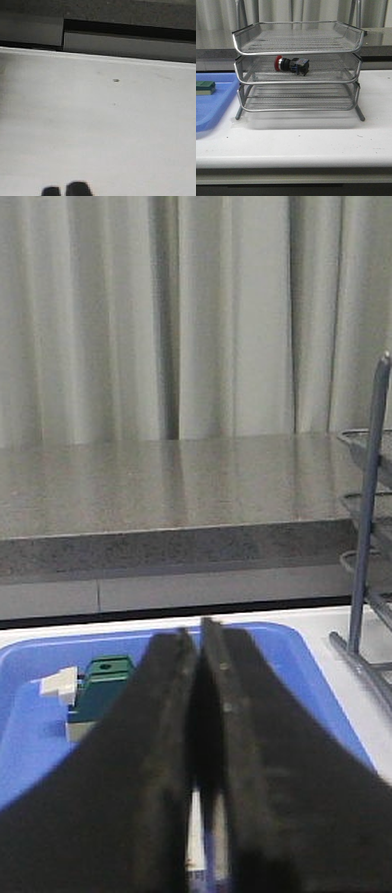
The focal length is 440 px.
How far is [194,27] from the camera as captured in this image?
26.58 inches

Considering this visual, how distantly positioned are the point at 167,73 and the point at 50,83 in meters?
0.182

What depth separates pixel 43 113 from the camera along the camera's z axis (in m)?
0.525

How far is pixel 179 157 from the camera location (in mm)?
476

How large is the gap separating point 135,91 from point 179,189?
205 mm

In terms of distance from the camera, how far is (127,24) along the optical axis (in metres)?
0.685

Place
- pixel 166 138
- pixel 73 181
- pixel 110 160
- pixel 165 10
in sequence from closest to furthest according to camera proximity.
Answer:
pixel 73 181 < pixel 110 160 < pixel 166 138 < pixel 165 10

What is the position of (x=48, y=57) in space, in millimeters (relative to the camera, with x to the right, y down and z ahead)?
(-77, -63, 675)

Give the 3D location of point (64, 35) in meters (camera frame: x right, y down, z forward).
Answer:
(-0.053, -0.097, 0.687)

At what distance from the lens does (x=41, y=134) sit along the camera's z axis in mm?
484

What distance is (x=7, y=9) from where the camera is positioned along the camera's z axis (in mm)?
663

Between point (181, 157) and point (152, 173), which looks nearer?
point (152, 173)

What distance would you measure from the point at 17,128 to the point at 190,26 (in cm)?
32.5

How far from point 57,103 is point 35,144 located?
0.095 m

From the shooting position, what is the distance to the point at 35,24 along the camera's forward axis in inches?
26.59

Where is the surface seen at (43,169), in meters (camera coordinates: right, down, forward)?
(-0.053, 0.070, 0.428)

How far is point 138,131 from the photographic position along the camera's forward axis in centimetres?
51.2

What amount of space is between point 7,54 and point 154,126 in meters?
0.267

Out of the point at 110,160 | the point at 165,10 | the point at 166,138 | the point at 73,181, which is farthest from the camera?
the point at 165,10

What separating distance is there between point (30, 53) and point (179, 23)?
22.9cm

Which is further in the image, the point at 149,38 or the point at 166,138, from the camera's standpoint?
the point at 149,38

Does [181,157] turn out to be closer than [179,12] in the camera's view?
Yes

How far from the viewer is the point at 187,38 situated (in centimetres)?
69.8
